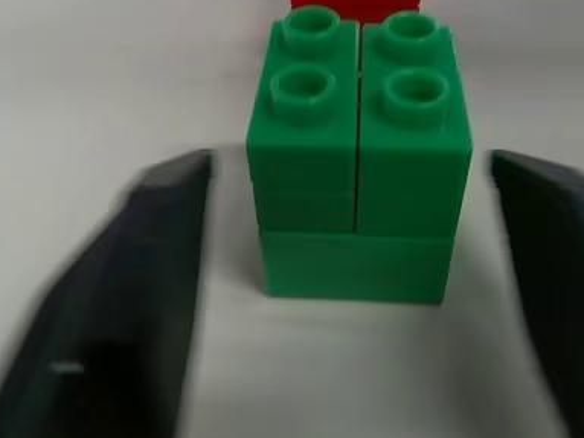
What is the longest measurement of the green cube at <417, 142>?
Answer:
approx. 0.038 m
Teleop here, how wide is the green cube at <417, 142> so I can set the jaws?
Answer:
approx. 0.016 m
